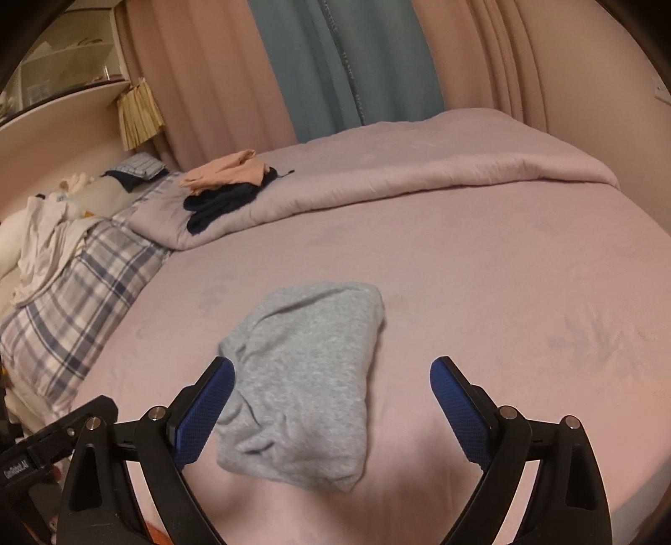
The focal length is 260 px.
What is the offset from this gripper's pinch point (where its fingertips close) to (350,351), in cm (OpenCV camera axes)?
(1.3, 2.5, 11.7)

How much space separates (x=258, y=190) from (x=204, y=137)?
0.940 m

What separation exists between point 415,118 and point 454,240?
3.379 ft

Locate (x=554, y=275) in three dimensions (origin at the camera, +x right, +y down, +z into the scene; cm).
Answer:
(33.9, -2.0, 29.5)

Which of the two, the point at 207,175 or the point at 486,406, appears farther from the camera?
the point at 207,175

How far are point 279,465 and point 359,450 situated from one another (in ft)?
0.247

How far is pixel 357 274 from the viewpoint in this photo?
43.7cm

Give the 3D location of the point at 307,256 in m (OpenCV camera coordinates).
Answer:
(-0.057, -0.065, 0.526)

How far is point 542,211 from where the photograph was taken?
1.350ft

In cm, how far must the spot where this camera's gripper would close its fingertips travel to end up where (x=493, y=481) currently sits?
9.6

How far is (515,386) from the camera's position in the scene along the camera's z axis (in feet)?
0.702

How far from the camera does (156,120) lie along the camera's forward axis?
0.967m

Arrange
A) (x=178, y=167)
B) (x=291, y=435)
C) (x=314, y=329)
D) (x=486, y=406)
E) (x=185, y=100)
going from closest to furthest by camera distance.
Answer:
(x=486, y=406) < (x=291, y=435) < (x=314, y=329) < (x=185, y=100) < (x=178, y=167)

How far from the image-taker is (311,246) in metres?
0.556

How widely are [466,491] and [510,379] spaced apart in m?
0.129

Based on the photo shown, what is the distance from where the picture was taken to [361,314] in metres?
0.289

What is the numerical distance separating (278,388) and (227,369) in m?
0.149

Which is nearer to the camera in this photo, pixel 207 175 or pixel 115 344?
pixel 115 344

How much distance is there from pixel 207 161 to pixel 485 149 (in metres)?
1.476

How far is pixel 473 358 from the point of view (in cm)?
25.9

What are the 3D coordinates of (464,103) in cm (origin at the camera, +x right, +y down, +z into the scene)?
(67.5, -96.7, 97.4)

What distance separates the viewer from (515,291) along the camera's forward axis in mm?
305

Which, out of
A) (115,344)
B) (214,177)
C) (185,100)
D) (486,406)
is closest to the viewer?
(486,406)

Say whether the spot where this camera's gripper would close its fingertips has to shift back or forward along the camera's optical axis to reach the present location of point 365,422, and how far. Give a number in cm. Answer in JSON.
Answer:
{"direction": "forward", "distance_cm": 7.5}

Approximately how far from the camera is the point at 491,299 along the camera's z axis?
31.1 centimetres

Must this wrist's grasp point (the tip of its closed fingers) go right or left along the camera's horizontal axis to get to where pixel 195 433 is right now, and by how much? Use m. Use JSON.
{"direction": "left", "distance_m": 0.050}

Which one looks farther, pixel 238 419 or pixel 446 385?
pixel 238 419
